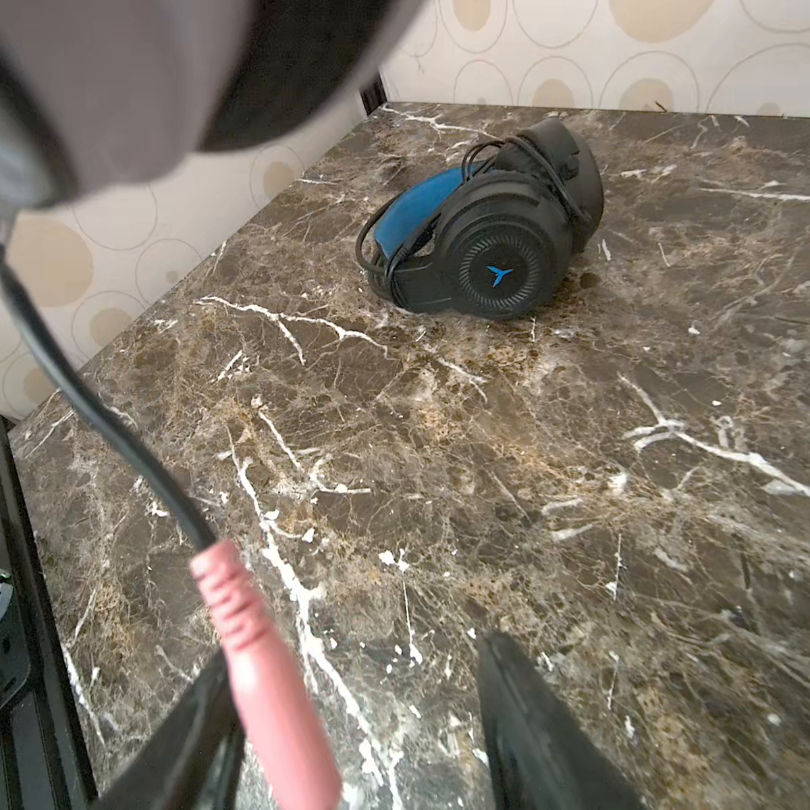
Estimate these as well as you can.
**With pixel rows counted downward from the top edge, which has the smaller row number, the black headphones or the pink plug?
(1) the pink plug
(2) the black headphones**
(2) the black headphones

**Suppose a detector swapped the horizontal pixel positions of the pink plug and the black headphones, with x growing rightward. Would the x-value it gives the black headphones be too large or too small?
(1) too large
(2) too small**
(2) too small

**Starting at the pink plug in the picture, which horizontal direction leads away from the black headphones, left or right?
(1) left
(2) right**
(1) left

